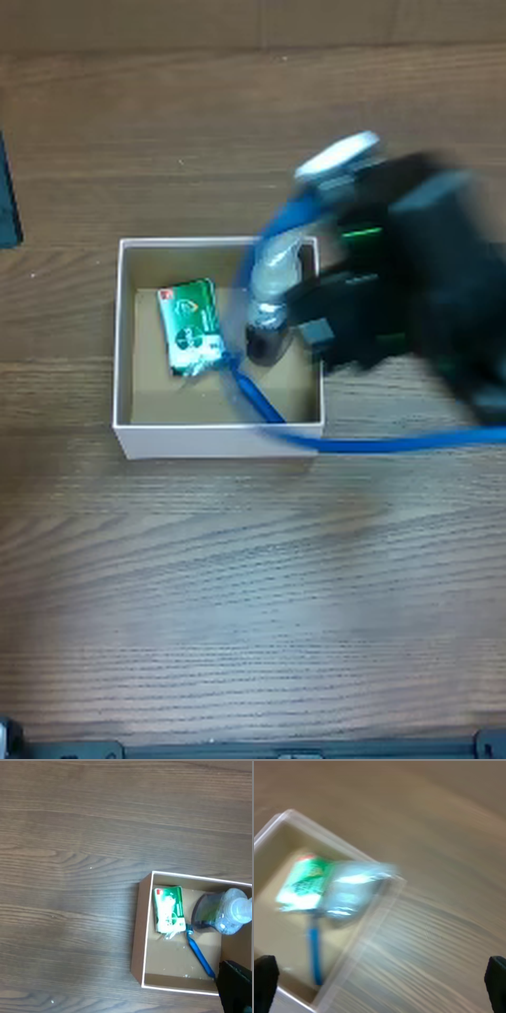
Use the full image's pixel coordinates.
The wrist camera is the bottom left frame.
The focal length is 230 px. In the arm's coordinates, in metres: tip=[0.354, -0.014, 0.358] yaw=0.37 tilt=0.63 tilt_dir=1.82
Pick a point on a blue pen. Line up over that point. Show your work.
Blue pen: at (199, 955)
Spot straight below the gripper: (91, 935)
Offset right in the picture: about 0.216 m
Offset up in the picture: about -0.038 m
Picture right, in the arm's axes = (cos(yaw), sin(yaw)) = (cos(0.37), sin(0.37)) = (0.932, 0.362)
Picture up, in the arm's axes = (-sin(yaw), cos(yaw)) = (-0.362, 0.932)
Move = offset right * picture right + offset up * picture up = 0.216 * (0.932, 0.362) + (-0.038) * (-0.362, 0.932) = (0.215, 0.043) m
Target = tip + move = (0.354, -0.014) + (0.215, 0.043) = (0.569, 0.029) m
Length of the move = sqrt(0.215^2 + 0.043^2) = 0.219 m
Lined up before moving (within 0.02 m)? 0.219 >= 0.02, so no
